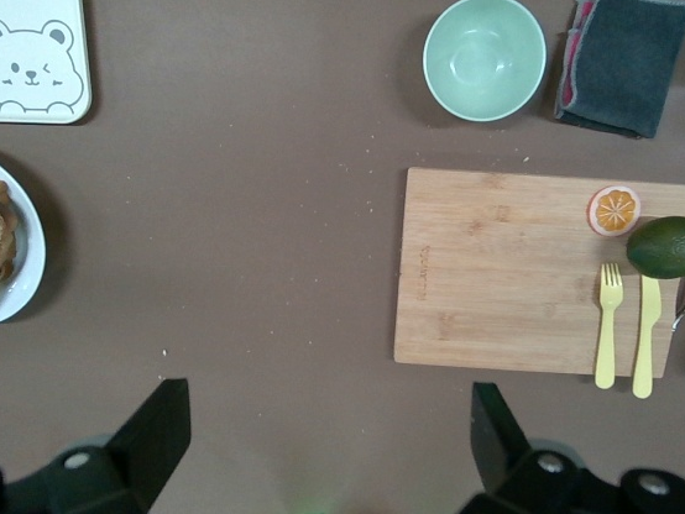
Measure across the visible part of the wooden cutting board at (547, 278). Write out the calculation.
True span: about 23.7 cm
Opposite edges: (541, 370), (554, 177)
Apparent span = sqrt((554 - 541)^2 + (370 - 177)^2) = 193 px
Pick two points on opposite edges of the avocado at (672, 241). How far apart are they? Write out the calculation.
True span: about 6.3 cm
Opposite edges: (672, 216), (672, 277)
Apparent span = 277 - 216 = 61 px
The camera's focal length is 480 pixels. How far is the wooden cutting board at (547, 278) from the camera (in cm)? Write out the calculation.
Depth = focal length * true span / apparent span = 480 * 23.7 / 193 = 58.9 cm
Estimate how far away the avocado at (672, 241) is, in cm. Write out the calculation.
Depth = focal length * true span / apparent span = 480 * 6.3 / 61 = 49.6 cm
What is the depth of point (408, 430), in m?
0.619
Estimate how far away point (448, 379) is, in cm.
60.1
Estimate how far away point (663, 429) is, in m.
0.605
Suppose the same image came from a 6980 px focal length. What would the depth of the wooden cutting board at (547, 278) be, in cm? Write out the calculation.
Depth = focal length * true span / apparent span = 6980 * 23.7 / 193 = 857.1 cm
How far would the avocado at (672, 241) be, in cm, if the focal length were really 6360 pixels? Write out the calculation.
Depth = focal length * true span / apparent span = 6360 * 6.3 / 61 = 656.9 cm
